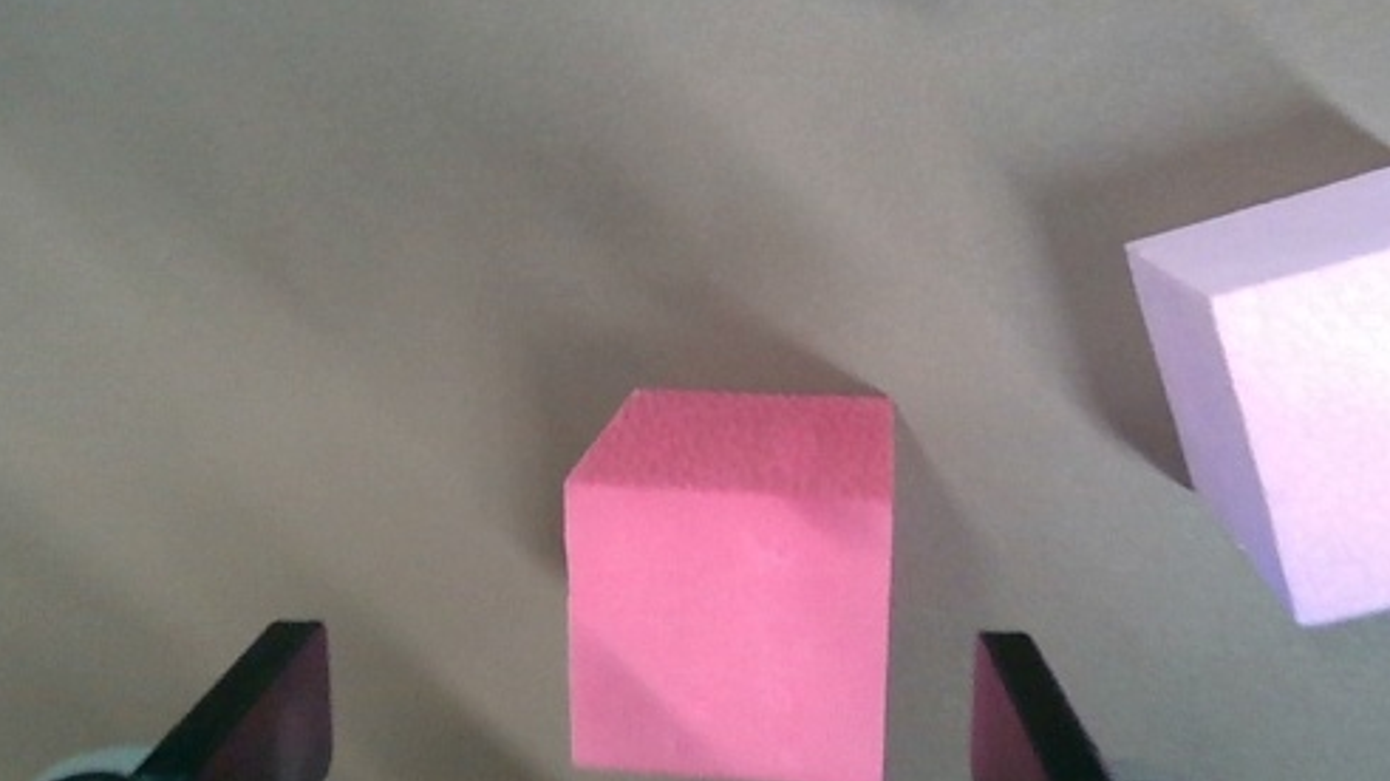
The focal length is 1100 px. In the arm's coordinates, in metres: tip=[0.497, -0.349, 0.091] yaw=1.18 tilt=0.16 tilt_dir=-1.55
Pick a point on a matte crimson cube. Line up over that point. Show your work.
Matte crimson cube: pixel (728, 513)
Going straight down, the gripper lands at: (695, 580)
Offset right in the picture ~ 0.006 m
Offset up in the picture ~ 0.013 m
Picture right, in the arm's axes = (cos(yaw), sin(yaw)) = (cos(1.18), sin(1.18)) = (0.381, 0.925)
Picture up, in the arm's axes = (-sin(yaw), cos(yaw)) = (-0.925, 0.381)
Move = offset right * picture right + offset up * picture up = 0.006 * (0.381, 0.925) + 0.013 * (-0.925, 0.381) = (-0.010, 0.011) m
Target = tip + move = (0.497, -0.349) + (-0.010, 0.011) = (0.487, -0.338) m
Length of the move = sqrt((-0.010)**2 + 0.011**2) = 0.015 m
Lined up before moving (within 0.02 m)? 0.015 < 0.02, so yes
